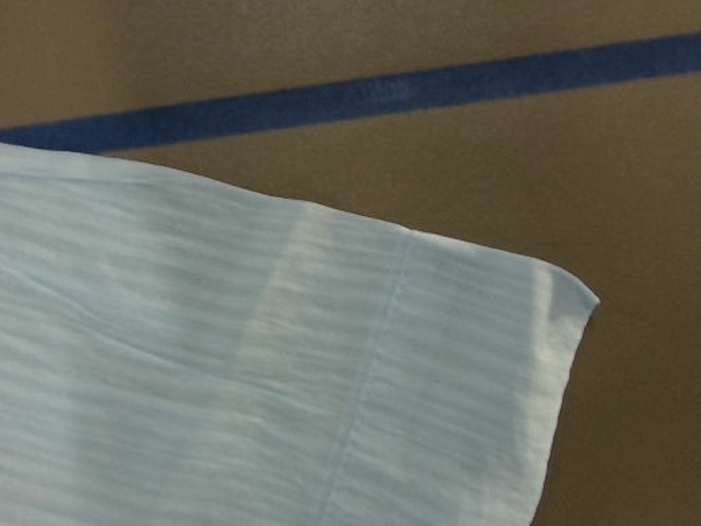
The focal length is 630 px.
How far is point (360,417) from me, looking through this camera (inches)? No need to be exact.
6
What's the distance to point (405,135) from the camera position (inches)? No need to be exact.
6
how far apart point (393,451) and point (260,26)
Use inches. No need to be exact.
5
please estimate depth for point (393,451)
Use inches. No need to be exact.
6
